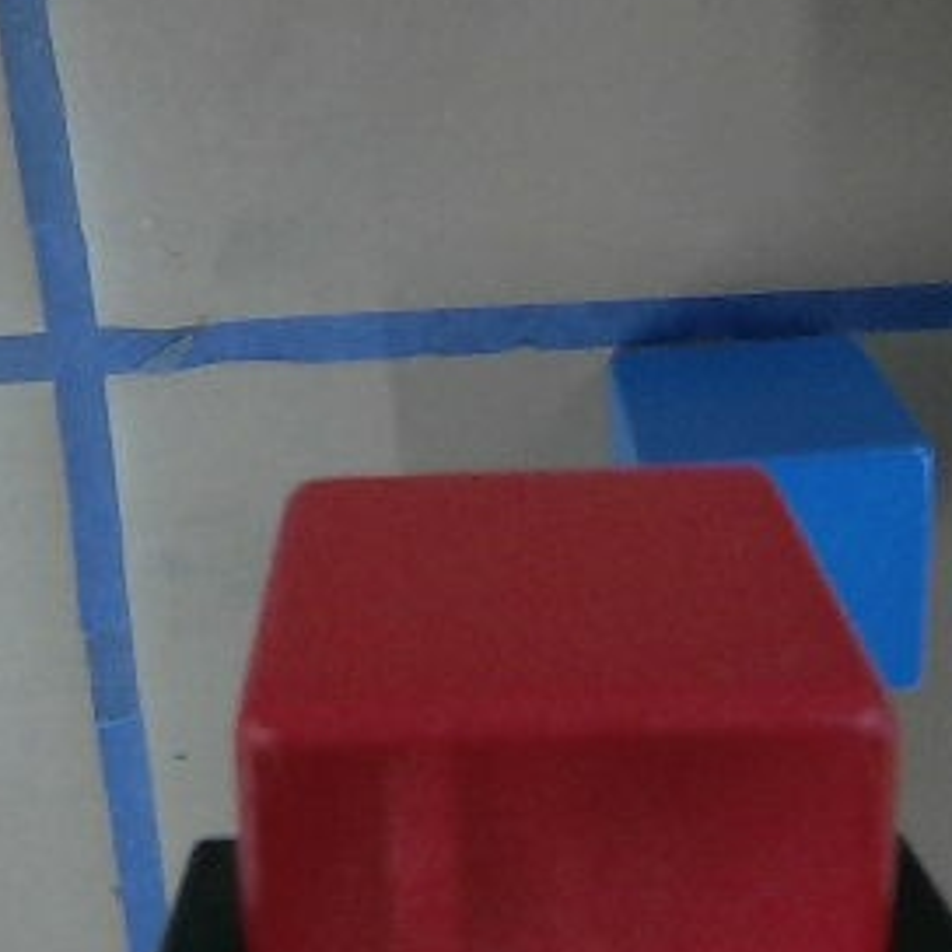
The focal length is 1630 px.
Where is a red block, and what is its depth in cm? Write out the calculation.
Pixel: (568, 747)
Endpoints: (243, 822), (890, 822)
Apparent span = 890 - 243 = 647 px
Real span: about 5.0 cm
Depth = focal length * real span / apparent span = 1630 * 5.0 / 647 = 12.6 cm
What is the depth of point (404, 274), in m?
0.308
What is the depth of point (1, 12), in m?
0.287
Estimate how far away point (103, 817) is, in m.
0.354
